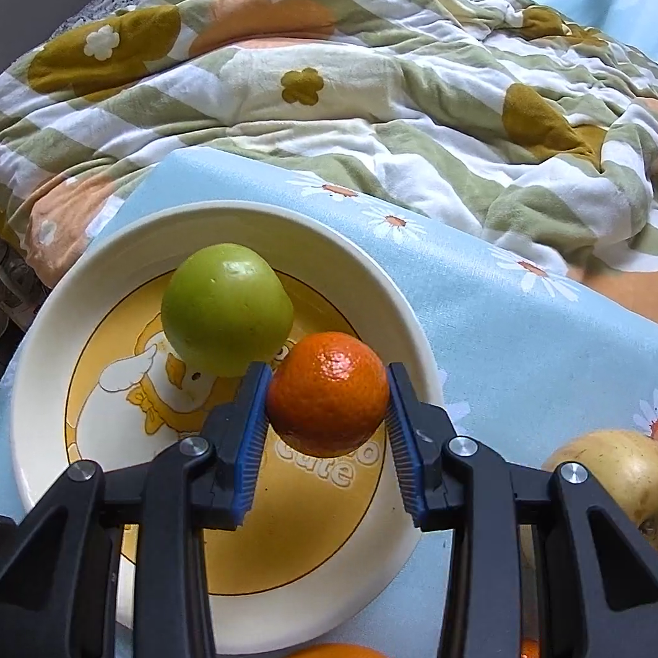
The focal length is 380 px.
1. Which way, leftward or rightward in the camera's view, must the small green fruit seen at [225, 304] be slid to knock into the mandarin seen at [328, 391]?
Rightward
2. Moving the mandarin seen at [328, 391] only sideways to close the gap with the small green fruit seen at [225, 304], does it go right or left?
Left
